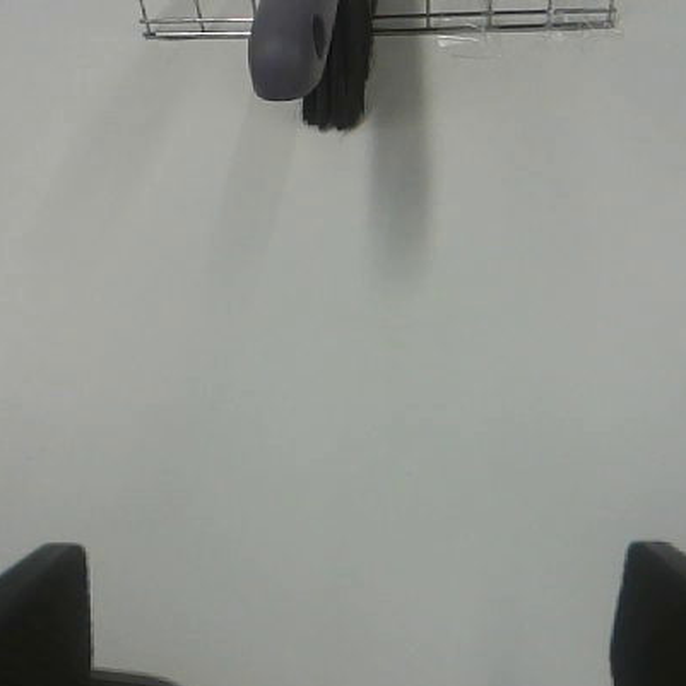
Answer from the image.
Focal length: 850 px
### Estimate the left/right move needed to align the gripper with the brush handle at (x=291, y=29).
Left: 0.7 inches

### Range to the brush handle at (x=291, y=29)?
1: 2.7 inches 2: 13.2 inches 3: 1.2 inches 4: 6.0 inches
2

